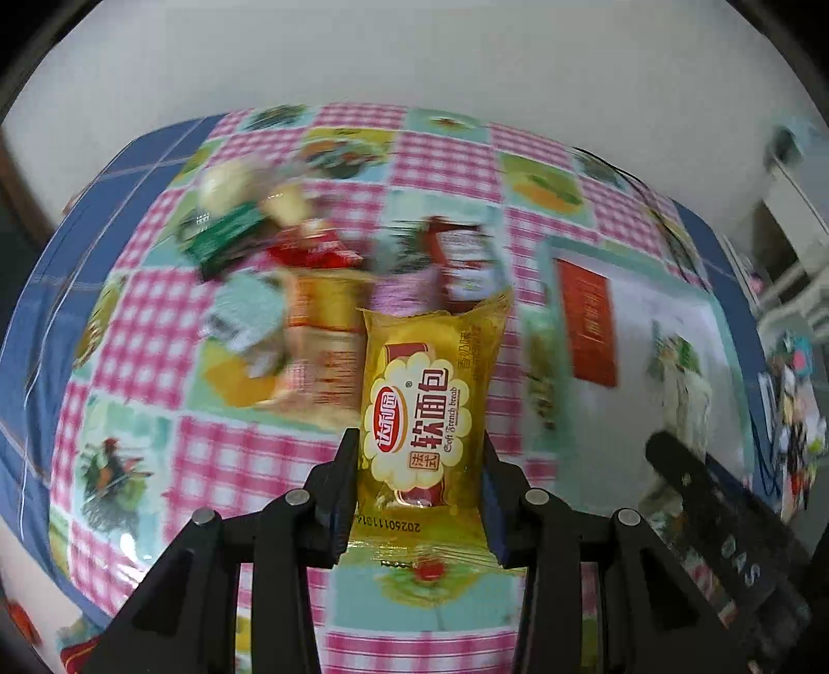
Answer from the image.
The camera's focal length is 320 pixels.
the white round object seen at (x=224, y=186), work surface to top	4.8 centimetres
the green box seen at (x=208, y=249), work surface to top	2.5 centimetres
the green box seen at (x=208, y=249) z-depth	21.1 centimetres
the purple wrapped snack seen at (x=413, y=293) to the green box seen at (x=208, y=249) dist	17.4 centimetres
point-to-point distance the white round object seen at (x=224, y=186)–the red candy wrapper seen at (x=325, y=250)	14.8 centimetres
